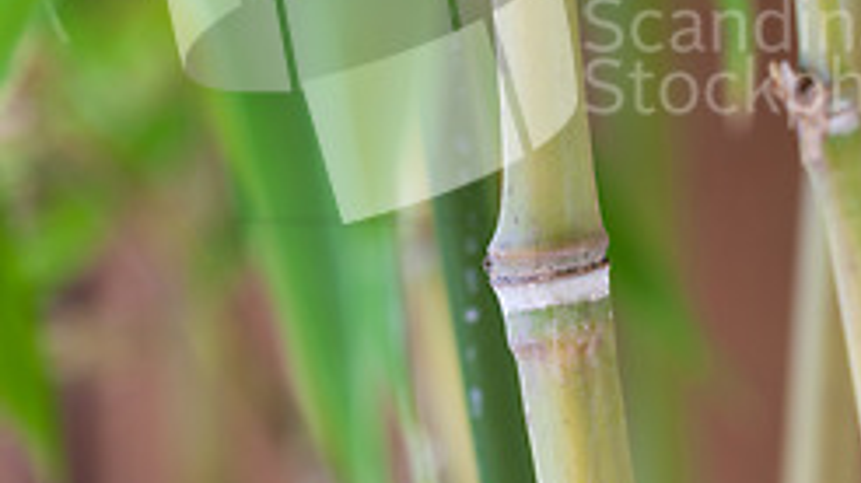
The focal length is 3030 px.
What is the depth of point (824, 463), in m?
0.668
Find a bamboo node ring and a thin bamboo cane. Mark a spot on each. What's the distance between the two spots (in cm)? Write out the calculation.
Bamboo node ring: at (551, 278), depth: about 47.0 cm
Thin bamboo cane: at (845, 124), depth: about 49.0 cm
Gap in the image plane: about 5.3 cm
Depth gap = 49.0 - 47.0 = 2.0 cm
Total distance = sqrt(gap in the image plane^2 + depth gap^2) = sqrt(5.3^2 + 2.0^2) = 5.7 cm
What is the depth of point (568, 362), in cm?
47.2
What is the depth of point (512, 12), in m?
0.482
